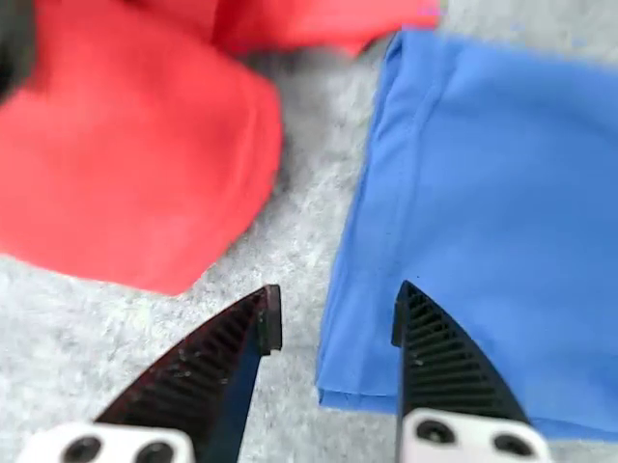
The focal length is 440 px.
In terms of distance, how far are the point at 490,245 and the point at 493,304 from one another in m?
0.03

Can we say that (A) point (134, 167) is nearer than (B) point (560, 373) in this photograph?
Yes

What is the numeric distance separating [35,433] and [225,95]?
0.613 feet

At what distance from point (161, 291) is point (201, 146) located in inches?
2.43

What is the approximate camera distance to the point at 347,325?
18.2 centimetres

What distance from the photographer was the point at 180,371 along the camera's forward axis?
0.298 ft

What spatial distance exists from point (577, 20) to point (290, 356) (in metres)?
0.17

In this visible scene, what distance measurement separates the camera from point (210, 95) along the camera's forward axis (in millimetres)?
112

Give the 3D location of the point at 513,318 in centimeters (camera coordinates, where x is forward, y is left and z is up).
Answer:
(18.2, -8.9, -3.9)

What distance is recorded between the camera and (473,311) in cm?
18.1

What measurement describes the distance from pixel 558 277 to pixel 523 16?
0.10 m

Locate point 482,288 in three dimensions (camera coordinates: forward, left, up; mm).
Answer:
(179, -75, -26)

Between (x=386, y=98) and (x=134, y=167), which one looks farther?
(x=386, y=98)

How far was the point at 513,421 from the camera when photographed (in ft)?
0.26

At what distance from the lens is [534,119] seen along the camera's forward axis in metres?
0.16

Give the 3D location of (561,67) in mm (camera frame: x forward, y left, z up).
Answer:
(153, -92, 55)

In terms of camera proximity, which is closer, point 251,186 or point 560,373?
point 251,186

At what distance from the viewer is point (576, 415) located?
0.19 m

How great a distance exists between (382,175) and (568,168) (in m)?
0.07

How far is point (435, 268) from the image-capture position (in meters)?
0.18

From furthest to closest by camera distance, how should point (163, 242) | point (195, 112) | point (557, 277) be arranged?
1. point (557, 277)
2. point (163, 242)
3. point (195, 112)

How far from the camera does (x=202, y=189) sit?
123 millimetres

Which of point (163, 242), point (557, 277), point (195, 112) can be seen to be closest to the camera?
point (195, 112)
